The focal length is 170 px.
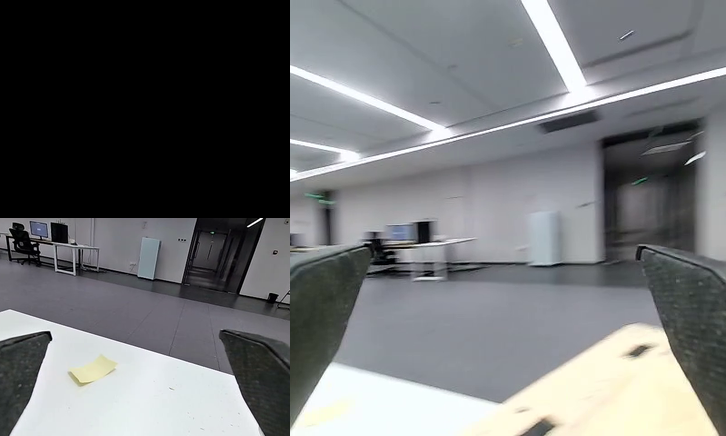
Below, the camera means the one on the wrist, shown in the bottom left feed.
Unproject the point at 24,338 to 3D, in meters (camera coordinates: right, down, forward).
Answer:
(-0.053, 0.005, 0.078)

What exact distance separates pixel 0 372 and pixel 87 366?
31.4cm

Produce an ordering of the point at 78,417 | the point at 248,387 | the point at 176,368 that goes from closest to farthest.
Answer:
1. the point at 248,387
2. the point at 78,417
3. the point at 176,368

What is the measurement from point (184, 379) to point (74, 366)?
0.761 ft

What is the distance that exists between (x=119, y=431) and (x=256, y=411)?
225 millimetres

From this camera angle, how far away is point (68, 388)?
1.004ft

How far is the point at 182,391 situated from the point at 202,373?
0.286ft

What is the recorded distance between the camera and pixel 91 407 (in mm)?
276

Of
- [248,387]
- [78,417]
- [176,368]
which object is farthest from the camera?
[176,368]

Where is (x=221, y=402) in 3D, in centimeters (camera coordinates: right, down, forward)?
(14.5, 14.2, 32.8)

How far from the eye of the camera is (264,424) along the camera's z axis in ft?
0.215

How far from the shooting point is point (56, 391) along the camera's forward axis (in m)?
0.297

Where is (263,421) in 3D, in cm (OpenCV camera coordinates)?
(4.5, 3.6, 6.6)

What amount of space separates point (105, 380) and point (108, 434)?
11.0 cm

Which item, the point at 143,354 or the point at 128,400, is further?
the point at 143,354

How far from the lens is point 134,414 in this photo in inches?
10.87

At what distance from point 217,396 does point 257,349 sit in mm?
315

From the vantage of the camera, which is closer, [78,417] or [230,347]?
[230,347]

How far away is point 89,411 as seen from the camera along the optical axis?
0.886 ft

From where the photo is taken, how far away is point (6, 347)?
67 mm

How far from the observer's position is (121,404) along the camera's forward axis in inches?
11.46

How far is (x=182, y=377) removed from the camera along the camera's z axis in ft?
1.253

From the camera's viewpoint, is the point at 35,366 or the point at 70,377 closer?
the point at 35,366
